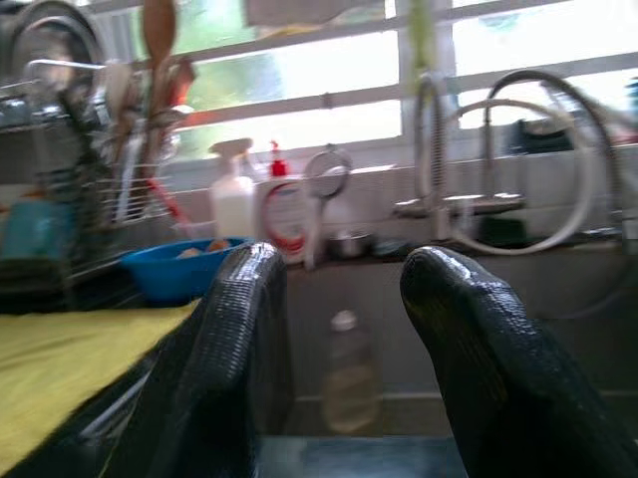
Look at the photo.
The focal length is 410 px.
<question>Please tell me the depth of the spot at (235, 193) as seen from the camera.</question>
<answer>63cm</answer>
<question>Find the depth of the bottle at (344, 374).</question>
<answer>54cm</answer>
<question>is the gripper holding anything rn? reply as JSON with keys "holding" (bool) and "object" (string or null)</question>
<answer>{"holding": false, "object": null}</answer>
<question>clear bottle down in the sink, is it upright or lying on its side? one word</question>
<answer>Upright</answer>
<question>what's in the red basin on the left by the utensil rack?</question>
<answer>The basin by the utensil rack is blue, not red, and it has some brownish or orange items in it that are too blurry to identify.</answer>
